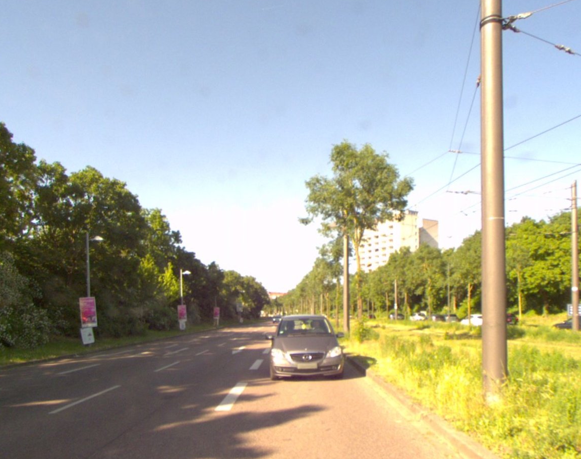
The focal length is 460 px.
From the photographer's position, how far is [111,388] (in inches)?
427

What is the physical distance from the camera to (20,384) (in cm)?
1196

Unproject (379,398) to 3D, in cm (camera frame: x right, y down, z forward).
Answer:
(173, 328, 855)

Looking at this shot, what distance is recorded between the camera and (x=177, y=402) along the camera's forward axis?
28.7 feet

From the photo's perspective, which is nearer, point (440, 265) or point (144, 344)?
point (144, 344)

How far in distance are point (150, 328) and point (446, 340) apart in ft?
99.8

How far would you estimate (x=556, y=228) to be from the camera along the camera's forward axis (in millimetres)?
50738

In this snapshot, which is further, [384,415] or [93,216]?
[93,216]

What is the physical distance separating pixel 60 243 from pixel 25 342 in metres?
13.0

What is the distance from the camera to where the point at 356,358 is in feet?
48.9

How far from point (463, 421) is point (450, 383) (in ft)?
8.45

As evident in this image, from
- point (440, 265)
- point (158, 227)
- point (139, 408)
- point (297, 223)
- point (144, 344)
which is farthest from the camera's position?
point (158, 227)

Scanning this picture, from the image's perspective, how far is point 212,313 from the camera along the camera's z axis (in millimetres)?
74350

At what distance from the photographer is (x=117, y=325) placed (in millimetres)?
32292

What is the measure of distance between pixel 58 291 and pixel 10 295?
9454 millimetres

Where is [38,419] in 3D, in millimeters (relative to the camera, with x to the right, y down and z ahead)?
(-4453, 3296, 7443)

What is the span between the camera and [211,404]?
8471 millimetres

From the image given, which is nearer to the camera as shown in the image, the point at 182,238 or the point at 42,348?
the point at 42,348

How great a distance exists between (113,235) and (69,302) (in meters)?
5.22

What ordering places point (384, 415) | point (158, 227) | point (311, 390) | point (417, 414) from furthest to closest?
point (158, 227), point (311, 390), point (384, 415), point (417, 414)

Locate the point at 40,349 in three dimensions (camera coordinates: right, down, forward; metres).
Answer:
(-12.26, 5.82, 21.38)

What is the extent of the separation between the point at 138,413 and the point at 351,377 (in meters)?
5.79

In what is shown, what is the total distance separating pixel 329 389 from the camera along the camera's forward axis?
10.0 meters
